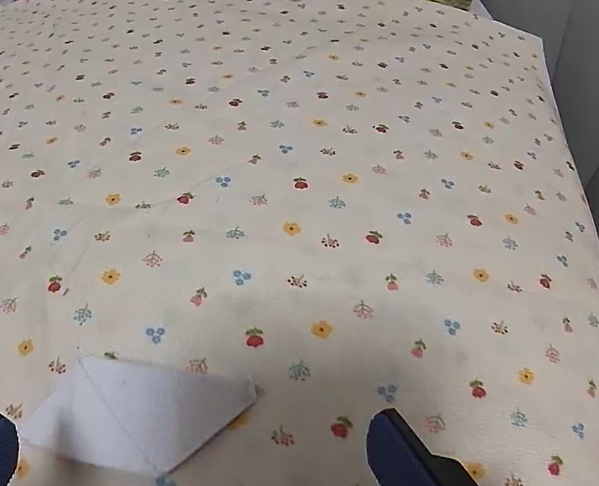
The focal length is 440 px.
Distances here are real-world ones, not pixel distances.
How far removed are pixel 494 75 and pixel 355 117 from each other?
0.164 metres

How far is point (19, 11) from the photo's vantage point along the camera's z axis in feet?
1.418

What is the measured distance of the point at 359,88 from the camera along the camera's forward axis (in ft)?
0.947

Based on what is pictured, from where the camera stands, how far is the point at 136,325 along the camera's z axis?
0.532 ft

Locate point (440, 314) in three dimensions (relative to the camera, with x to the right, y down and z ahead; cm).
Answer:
(6.0, 2.8, 17.8)

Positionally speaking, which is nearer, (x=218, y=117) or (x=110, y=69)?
(x=218, y=117)

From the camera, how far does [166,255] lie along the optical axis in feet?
0.607

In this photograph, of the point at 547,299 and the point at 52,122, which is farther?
the point at 52,122

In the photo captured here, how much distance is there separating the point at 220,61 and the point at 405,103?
0.135 metres

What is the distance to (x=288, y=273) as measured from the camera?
7.27 inches

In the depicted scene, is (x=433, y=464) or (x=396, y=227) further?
(x=396, y=227)

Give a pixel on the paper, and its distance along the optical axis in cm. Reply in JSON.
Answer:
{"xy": [148, 417], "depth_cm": 12.6}

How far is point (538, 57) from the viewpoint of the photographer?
383 millimetres

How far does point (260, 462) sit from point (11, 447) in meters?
0.080

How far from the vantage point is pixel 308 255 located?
192mm

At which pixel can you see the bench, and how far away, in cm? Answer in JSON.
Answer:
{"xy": [263, 97], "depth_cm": 27.1}

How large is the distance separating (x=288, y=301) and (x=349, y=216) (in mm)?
56

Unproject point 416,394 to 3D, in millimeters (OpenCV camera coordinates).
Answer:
(46, 54, 155)

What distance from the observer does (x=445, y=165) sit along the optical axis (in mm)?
242
